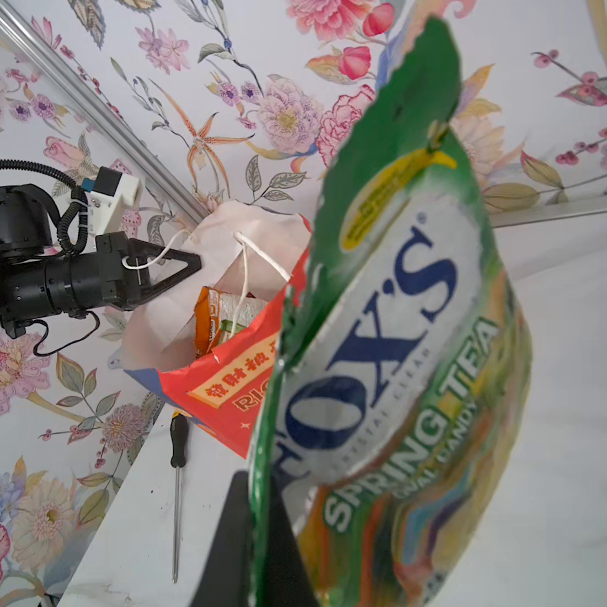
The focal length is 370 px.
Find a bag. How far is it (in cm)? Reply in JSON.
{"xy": [217, 387], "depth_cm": 29.3}
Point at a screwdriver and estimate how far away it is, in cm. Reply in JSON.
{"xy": [177, 452], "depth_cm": 61.9}
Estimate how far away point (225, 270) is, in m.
0.435
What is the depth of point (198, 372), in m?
0.281
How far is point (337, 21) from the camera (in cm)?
43.9
